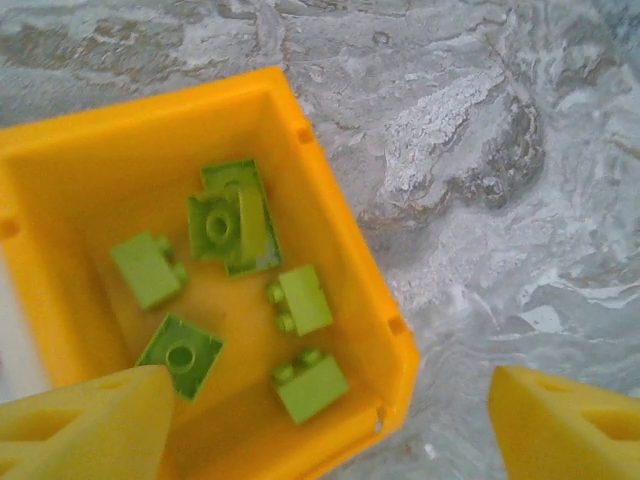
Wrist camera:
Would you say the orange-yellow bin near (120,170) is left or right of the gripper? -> Left.
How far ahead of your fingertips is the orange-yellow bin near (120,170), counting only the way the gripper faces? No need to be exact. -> 0.10 metres.
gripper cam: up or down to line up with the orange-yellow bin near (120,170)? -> Up.
